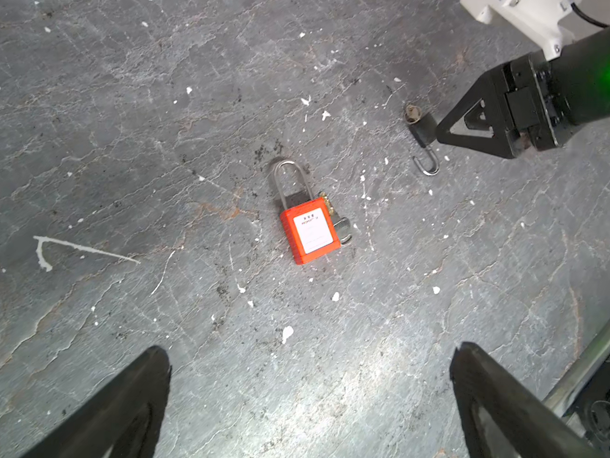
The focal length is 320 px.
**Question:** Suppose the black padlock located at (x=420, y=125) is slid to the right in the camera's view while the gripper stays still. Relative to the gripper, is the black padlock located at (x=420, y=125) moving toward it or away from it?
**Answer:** away from it

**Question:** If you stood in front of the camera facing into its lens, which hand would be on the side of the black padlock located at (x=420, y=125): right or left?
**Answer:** left

